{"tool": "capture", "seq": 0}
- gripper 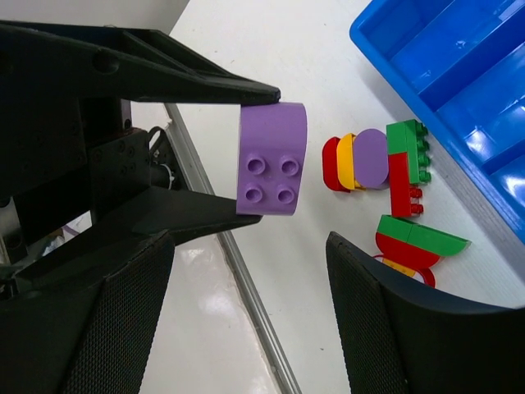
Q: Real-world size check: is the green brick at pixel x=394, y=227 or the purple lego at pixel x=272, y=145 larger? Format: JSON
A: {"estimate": "purple lego"}
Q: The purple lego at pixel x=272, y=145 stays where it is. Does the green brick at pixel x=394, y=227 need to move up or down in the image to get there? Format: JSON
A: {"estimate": "up"}
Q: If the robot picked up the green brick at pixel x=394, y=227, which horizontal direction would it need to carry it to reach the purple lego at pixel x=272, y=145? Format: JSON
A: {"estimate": "left"}
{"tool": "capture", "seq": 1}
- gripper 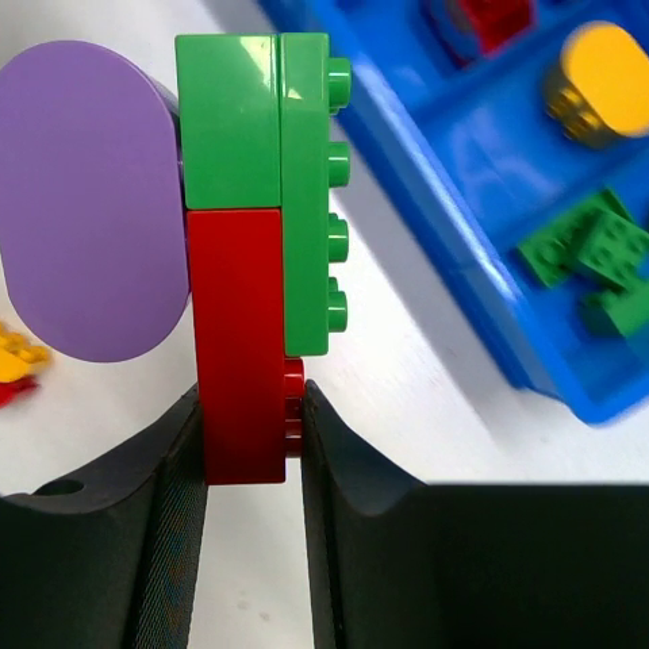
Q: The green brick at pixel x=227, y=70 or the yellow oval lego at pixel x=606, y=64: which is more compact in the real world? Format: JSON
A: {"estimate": "green brick"}
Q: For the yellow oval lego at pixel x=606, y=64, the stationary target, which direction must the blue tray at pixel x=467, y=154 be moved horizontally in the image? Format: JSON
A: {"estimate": "right"}
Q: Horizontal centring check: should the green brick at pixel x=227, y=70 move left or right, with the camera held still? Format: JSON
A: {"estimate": "right"}
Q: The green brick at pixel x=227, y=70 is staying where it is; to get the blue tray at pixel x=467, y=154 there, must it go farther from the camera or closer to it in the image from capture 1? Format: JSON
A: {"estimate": "closer"}
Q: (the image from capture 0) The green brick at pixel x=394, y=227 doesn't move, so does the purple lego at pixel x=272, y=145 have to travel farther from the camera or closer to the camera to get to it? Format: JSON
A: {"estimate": "farther"}
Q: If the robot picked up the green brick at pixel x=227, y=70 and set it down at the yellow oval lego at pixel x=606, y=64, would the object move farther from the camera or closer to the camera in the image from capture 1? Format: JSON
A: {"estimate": "farther"}
